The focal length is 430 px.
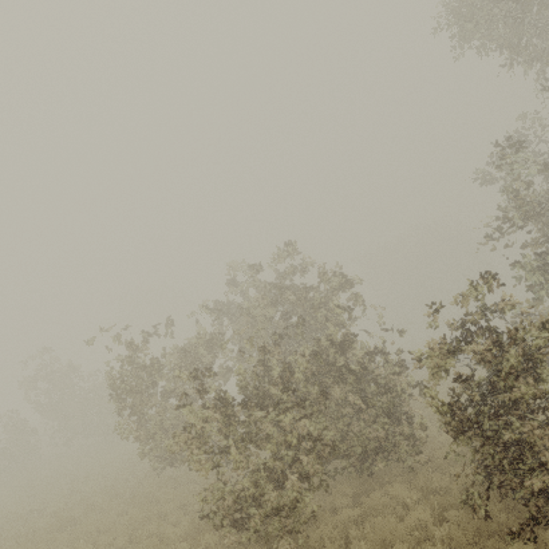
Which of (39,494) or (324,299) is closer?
(324,299)

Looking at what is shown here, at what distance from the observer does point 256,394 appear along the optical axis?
9.40m

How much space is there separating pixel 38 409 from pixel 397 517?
26.9 metres

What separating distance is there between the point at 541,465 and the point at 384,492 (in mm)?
4664

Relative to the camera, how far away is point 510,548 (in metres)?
5.59

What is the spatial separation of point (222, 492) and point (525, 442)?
5.33 m

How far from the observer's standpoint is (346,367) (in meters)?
9.81

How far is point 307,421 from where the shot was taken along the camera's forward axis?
806 cm

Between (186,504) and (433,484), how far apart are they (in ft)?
23.9

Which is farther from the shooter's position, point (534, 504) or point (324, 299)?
point (324, 299)

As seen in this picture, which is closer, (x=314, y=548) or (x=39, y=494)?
(x=314, y=548)

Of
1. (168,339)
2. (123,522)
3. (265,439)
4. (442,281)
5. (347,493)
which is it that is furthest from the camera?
(168,339)

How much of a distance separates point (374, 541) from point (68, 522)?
10292mm

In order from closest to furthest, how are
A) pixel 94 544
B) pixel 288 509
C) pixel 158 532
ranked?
pixel 288 509 → pixel 158 532 → pixel 94 544

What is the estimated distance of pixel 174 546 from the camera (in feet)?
30.4

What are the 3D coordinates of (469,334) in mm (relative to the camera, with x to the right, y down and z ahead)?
(3313, 1032, 6997)

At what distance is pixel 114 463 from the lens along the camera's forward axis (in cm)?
1983

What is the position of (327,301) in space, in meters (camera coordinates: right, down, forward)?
(1.87, 1.02, 14.67)

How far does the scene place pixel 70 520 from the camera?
500 inches

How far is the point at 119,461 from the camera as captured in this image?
70.0 ft

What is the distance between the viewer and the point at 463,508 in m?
7.95

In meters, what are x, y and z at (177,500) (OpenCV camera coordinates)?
(-2.92, 6.88, 12.46)

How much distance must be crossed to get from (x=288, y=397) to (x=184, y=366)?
6.53 meters
